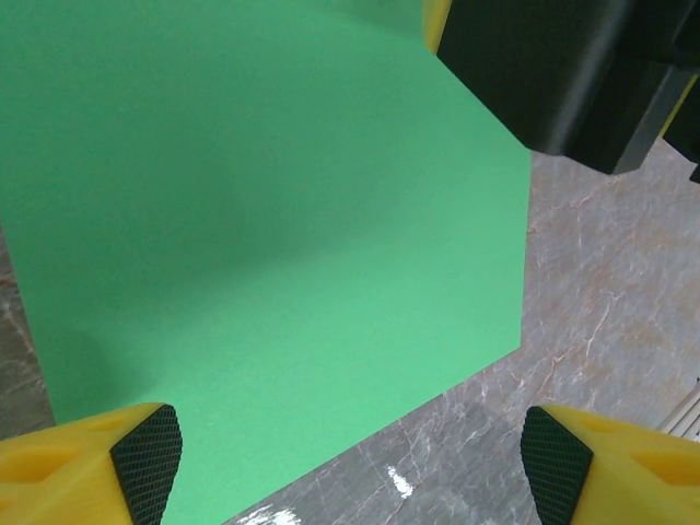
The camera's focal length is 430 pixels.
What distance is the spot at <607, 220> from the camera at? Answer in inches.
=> 10.2 inches
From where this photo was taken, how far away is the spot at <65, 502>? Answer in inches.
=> 2.3 inches
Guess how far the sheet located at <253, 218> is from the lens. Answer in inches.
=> 4.5 inches
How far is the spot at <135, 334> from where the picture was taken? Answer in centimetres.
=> 10.0 centimetres
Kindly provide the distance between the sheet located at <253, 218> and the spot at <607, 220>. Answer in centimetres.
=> 23.4 centimetres
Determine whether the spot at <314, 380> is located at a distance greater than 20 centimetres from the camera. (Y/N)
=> N
